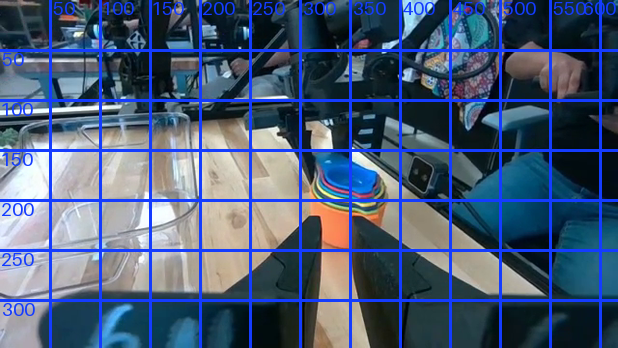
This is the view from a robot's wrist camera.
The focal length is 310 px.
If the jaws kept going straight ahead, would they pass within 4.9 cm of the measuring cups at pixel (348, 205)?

No.

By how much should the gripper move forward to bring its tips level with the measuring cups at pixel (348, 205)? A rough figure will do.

The along-axis distance from the fingertips to the measuring cups at pixel (348, 205) works out to 19 cm.

